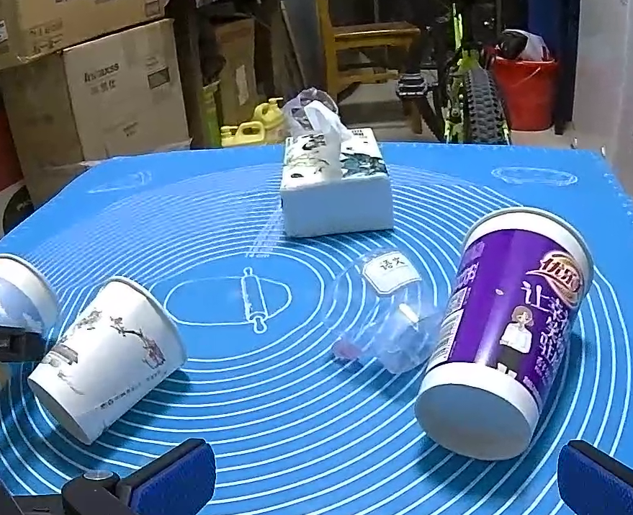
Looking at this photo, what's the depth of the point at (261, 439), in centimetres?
Depth: 26.8 centimetres.

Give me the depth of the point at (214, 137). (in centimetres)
Roughly 155.2 centimetres.

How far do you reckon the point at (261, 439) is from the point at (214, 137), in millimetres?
Roughly 1387 millimetres.

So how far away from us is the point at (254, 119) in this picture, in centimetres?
Maybe 180.4 centimetres.

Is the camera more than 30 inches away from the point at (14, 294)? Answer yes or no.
No.

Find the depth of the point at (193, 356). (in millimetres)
I'd estimate 334 millimetres.

